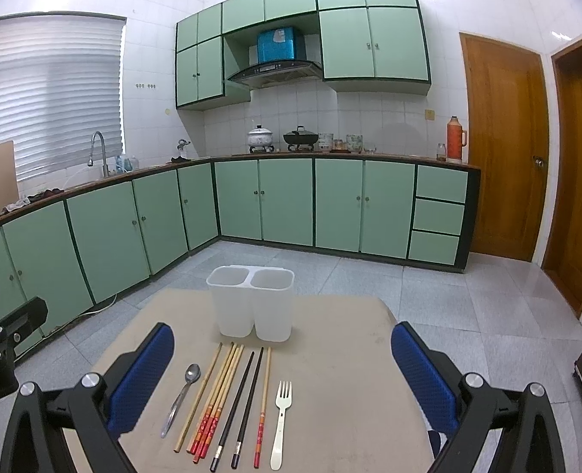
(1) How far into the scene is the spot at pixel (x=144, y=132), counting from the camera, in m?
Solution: 1.997
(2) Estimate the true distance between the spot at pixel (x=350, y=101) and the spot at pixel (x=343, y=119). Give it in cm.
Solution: 18.1
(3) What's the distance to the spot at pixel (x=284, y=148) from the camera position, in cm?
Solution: 245.1
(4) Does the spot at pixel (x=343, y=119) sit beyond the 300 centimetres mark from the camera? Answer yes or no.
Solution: no
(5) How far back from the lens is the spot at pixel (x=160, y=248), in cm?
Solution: 173.7
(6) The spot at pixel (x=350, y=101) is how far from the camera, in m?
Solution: 2.050
